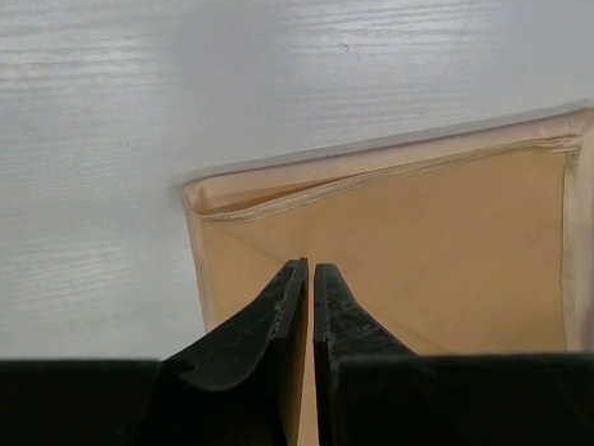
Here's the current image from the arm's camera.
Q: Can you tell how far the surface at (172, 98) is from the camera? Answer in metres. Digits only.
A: 0.253
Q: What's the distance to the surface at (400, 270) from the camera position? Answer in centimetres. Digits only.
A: 30.8
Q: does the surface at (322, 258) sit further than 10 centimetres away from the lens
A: Yes.
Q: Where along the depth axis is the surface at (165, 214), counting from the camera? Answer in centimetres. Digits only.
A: 27.0
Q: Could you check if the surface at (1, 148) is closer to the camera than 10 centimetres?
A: No.
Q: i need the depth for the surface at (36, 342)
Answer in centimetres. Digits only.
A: 27.8
